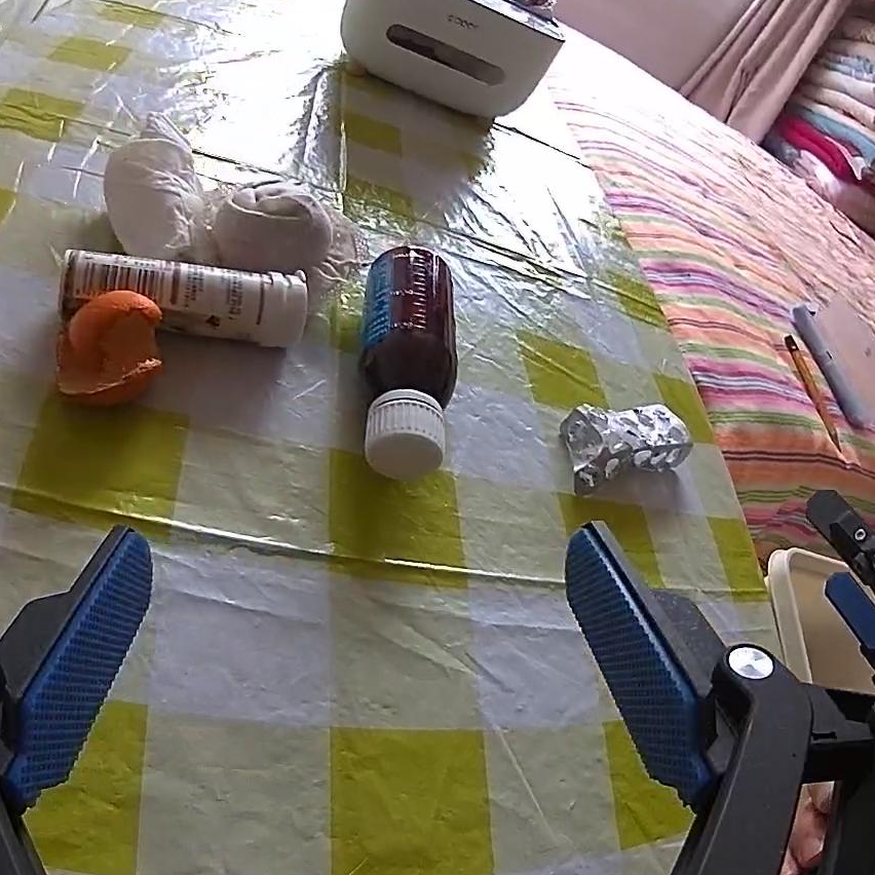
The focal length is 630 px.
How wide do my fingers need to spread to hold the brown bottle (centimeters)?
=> 4.1 centimetres.
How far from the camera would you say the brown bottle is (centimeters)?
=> 25.5 centimetres.
